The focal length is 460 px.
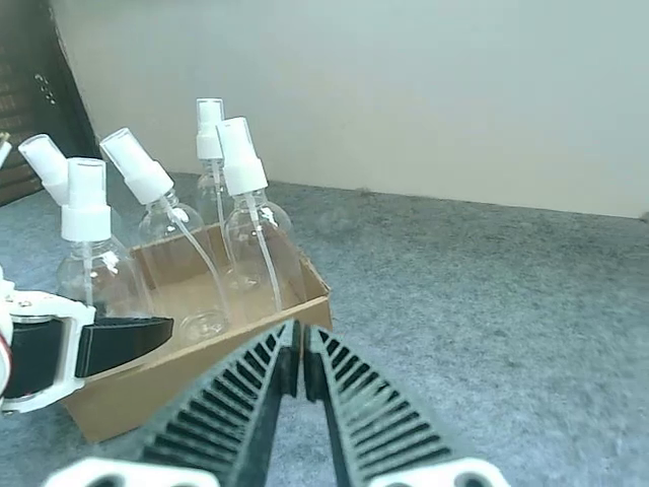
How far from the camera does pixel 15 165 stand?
618mm

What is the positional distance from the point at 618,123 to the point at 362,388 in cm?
37.0

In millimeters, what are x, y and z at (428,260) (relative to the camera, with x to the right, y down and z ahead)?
(76, 13, 376)

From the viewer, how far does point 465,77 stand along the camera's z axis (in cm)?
40.2

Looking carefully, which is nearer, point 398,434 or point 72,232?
point 398,434

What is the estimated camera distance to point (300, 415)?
0.258 m

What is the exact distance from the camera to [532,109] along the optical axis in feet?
1.283

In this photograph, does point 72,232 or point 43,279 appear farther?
point 43,279

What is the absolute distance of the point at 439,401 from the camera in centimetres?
25.6

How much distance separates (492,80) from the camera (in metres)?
0.394

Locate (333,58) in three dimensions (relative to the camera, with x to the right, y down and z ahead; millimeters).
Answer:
(-3, -182, 449)

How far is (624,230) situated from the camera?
1.230 ft

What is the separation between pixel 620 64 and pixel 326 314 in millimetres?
293

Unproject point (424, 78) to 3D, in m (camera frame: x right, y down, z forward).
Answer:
(0.081, -0.152, 0.419)

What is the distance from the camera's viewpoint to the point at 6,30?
575 millimetres

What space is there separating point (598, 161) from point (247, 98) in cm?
36.2

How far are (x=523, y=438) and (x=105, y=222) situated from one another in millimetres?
241

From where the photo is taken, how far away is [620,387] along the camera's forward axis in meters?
0.248

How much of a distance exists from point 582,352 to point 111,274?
0.273 m

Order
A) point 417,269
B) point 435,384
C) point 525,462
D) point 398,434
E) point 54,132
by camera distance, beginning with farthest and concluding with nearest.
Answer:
1. point 54,132
2. point 417,269
3. point 435,384
4. point 525,462
5. point 398,434

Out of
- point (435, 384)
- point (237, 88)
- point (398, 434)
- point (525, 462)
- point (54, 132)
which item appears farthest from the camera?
point (54, 132)

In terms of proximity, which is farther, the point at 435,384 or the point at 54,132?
the point at 54,132

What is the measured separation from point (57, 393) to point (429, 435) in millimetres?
174
